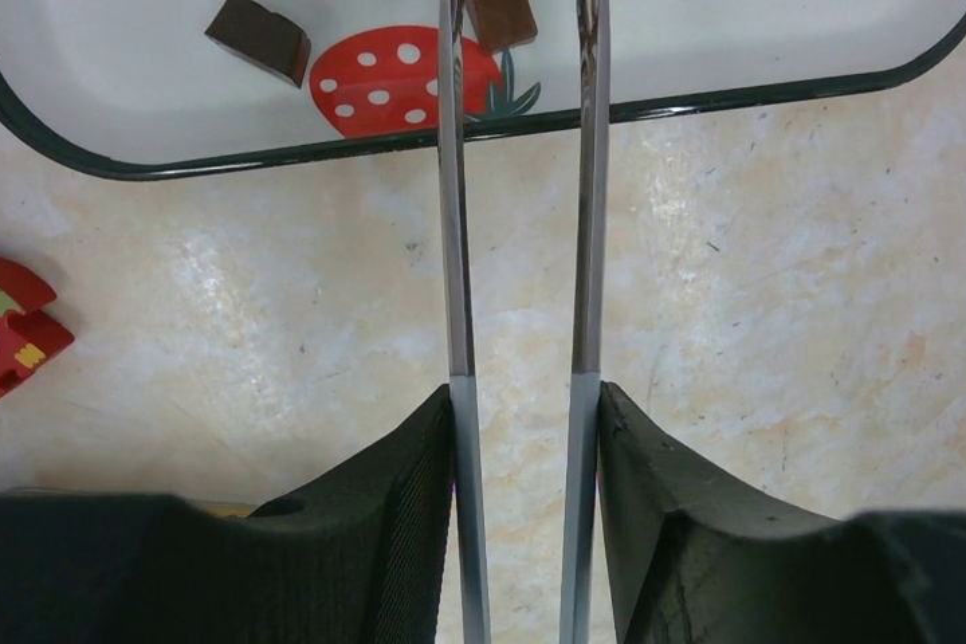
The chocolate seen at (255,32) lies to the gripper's left.
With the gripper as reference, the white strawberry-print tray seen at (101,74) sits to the left.
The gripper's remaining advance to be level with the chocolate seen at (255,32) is 10.1 centimeters.
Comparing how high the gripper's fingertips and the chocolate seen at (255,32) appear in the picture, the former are lower.
